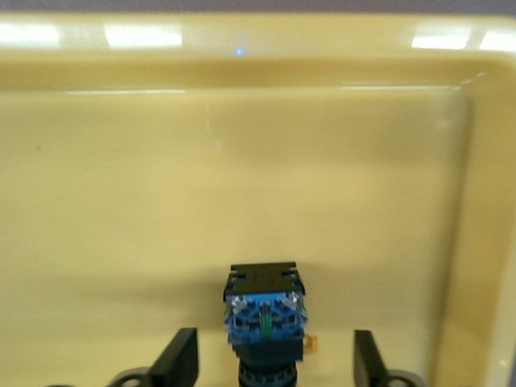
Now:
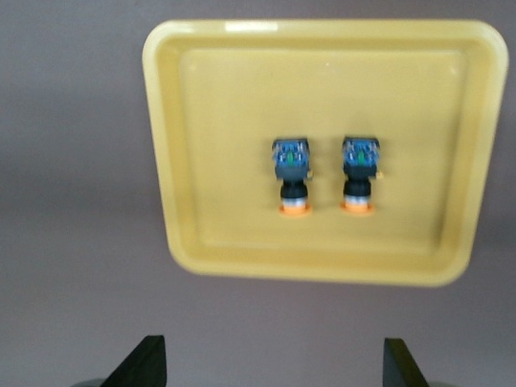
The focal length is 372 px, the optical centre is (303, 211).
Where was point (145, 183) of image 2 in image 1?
out of view
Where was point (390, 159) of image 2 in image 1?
[326, 302]
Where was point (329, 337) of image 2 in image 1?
out of view
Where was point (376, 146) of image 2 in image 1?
[298, 295]
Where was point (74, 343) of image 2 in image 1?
out of view
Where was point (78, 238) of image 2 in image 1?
out of view
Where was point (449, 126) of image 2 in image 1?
[438, 234]
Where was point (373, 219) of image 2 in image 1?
out of view
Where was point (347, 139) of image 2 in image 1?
[233, 286]
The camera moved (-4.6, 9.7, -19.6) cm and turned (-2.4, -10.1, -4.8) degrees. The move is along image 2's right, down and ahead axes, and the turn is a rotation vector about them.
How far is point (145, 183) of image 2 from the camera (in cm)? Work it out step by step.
Same point in image 1: out of view, so can't triangulate
Depth by eye ~ 42.3 cm
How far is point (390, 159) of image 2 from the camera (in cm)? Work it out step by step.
Same point in image 1: (326, 302)
Lens distortion: small
With the camera's turn undone = (326, 302) rotated by (2.4, 10.1, 4.8) degrees = (385, 292)
Disparity in y = 292 - 159 = 133 px
Pixels from centre = 292 - 211 = 81 px
Depth = (focal length * move down - pixels from centre * move ahead) / disparity = (372 * 9.7 - 81 * (-19.6)) / 133 = (3608.4 - (-1587.6)) / 133 = 5196 / 133 = 39.1 cm
